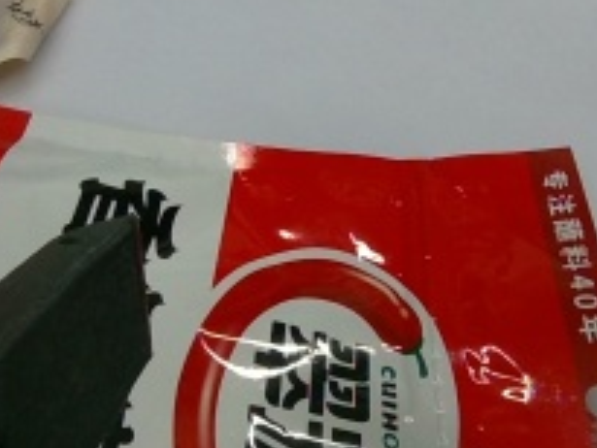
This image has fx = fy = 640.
**What's the distance to the point at column 499, row 385 from the camera position?
A. 144 mm
B. 209 mm**
A.

**Say the depth of the point at column 406, row 196.
A. 267 mm
B. 124 mm
C. 391 mm
D. 182 mm**
D.

**depth from camera for the point at column 397, row 88
A. 304 mm
B. 216 mm**
B.

**I need to know which of the point at column 496, row 324 and the point at column 266, row 91 is farther from the camera.
A. the point at column 266, row 91
B. the point at column 496, row 324**
A.

